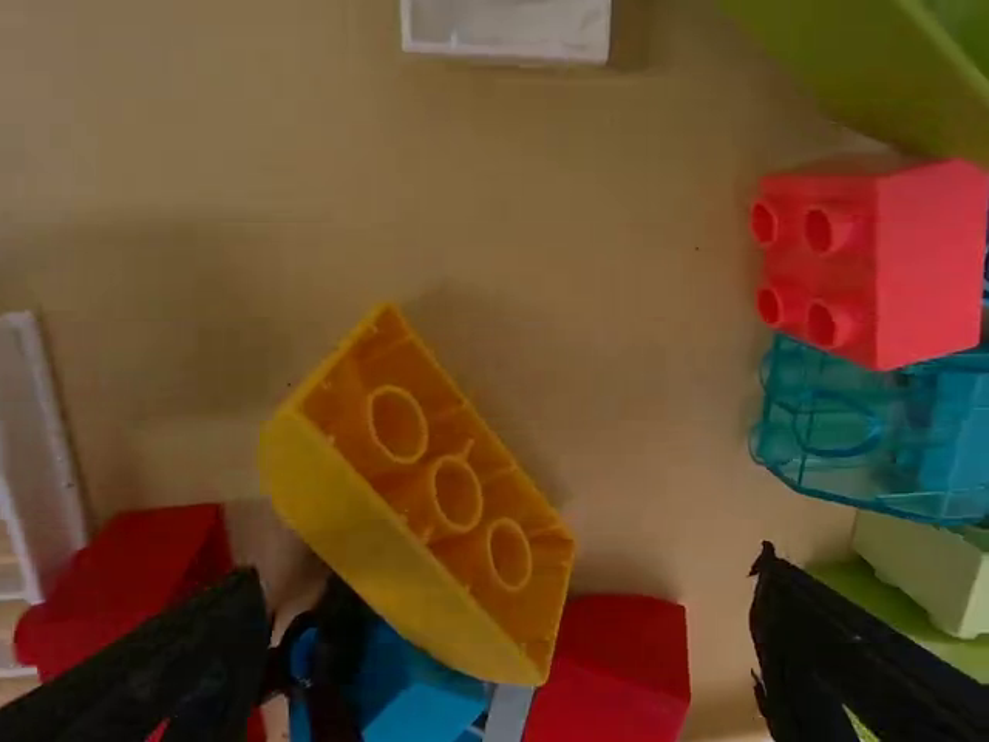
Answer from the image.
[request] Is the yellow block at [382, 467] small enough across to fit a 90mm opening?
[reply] Yes.
